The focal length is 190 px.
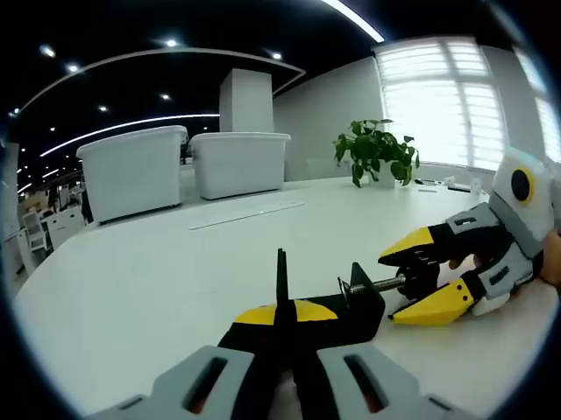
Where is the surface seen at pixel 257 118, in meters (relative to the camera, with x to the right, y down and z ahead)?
(-0.465, -1.514, 2.675)

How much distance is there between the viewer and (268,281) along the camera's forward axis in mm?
173

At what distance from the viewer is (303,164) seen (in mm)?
3592

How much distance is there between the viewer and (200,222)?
38.0cm

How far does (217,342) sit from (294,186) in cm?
85.1

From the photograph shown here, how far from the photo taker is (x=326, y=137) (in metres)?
2.974

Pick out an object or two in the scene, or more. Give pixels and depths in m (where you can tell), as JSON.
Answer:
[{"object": "white worktop", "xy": [157, 280], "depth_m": 0.163}, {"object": "black metal C-shaped clamp fixture", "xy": [351, 302]}]

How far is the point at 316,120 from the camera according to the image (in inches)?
120.62

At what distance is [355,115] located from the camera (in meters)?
2.394

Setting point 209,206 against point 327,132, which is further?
point 327,132

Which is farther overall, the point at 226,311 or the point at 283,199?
the point at 283,199

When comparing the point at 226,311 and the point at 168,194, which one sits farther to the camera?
the point at 168,194

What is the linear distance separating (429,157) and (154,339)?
8.398 feet

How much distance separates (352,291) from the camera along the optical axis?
0.105 metres

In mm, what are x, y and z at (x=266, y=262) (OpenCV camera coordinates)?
(-23, 58, 209)

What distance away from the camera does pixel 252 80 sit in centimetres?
249.0

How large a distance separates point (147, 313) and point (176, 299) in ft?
0.112

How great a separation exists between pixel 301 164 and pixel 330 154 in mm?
768
